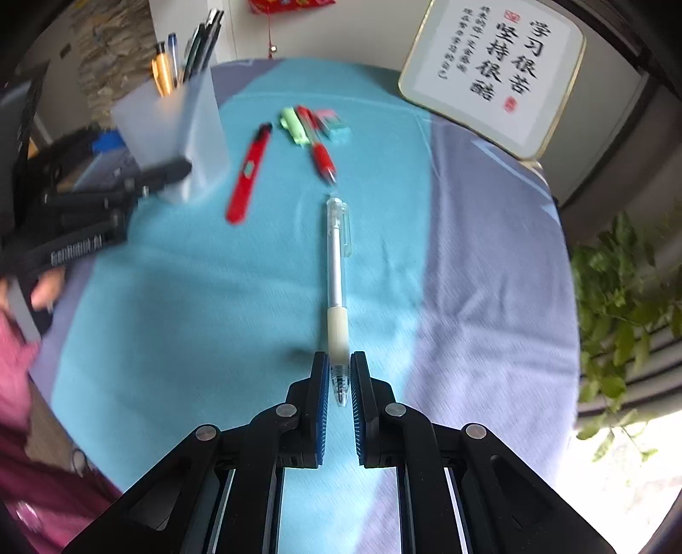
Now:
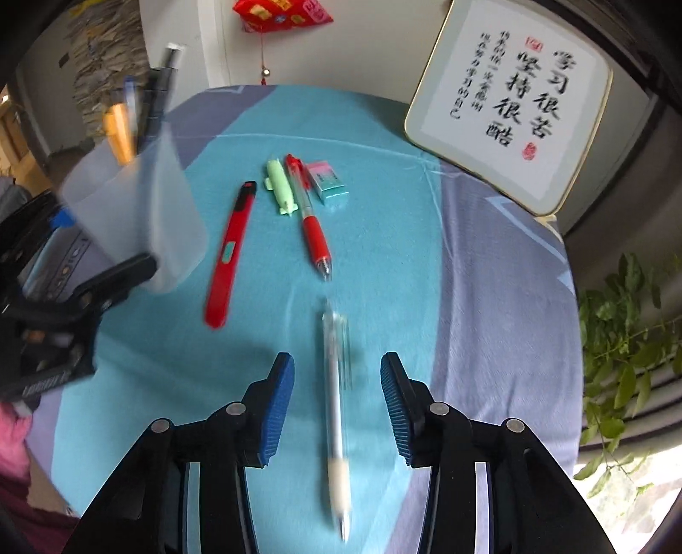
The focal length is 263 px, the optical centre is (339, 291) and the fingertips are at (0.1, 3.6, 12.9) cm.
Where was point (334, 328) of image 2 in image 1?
[336, 209]
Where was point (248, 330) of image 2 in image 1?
[263, 224]
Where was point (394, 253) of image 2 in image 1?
[390, 173]
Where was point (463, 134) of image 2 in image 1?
[450, 91]
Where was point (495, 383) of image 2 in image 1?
[486, 276]
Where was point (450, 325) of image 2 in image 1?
[440, 225]
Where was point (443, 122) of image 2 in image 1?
[432, 81]
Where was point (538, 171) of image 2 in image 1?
[518, 121]
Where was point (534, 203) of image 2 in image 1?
[516, 148]
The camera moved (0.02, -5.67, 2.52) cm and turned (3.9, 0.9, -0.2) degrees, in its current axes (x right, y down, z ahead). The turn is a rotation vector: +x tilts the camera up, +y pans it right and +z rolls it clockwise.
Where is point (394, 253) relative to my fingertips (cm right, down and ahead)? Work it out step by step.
In image 1: (390, 173)
Lens distortion: too large to triangulate
Estimated depth: about 17.7 cm
Right of the camera = (x - centre x) * depth / focal length = (394 - 339) * 17.7 / 263 = 3.7 cm
Down from the camera = (y - centre y) * depth / focal length = (253 - 291) * 17.7 / 263 = -2.6 cm
From the fingertips = (right, down, depth) - fingertips = (3.7, -2.6, 17.7) - (0.1, 3.6, 12.9) = (3.6, -6.2, 4.8) cm
Between the fingers? no
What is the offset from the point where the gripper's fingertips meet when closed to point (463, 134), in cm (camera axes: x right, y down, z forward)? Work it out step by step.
In image 1: (450, 91)
Lens distortion: too large to triangulate
Estimated depth: about 21.3 cm
Right of the camera: about 12.9 cm
Down from the camera: about -16.1 cm
From the fingertips = (right, down, depth) - fingertips = (12.9, -16.1, 21.3) - (0.1, 3.6, 12.9) = (12.8, -19.7, 8.4) cm
Between the fingers? no
